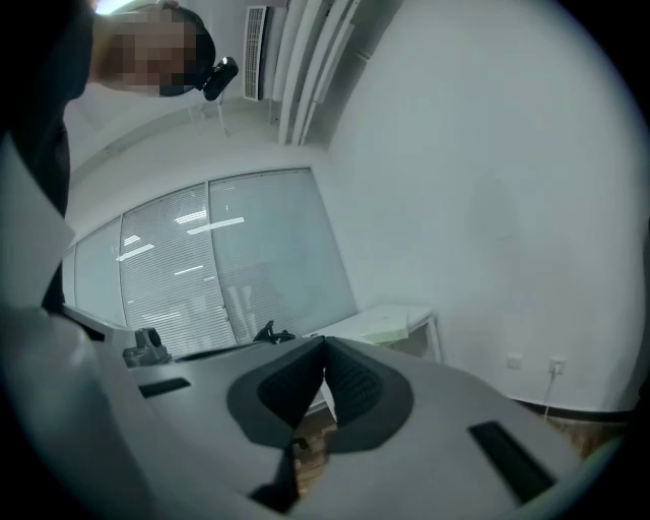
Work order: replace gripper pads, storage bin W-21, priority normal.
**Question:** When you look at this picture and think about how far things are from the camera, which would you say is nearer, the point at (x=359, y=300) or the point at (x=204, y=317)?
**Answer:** The point at (x=204, y=317).

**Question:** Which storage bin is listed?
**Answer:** W-21

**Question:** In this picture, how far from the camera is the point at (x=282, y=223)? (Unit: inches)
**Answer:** ~53.1 inches.

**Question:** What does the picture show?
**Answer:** A fisheye view from a gripper with dark pads shows a room with pale walls, a large window with blinds, and a person at the upper left.

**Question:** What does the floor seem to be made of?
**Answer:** Wood or wood-look planks

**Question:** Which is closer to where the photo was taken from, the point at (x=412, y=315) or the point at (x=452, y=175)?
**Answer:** The point at (x=452, y=175).

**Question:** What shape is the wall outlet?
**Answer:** The wall outlet is roughly square.

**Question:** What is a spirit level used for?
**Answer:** A spirit level is used to check whether a surface is level or plumb.

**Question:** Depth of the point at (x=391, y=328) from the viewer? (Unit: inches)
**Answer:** ~27.7 inches.

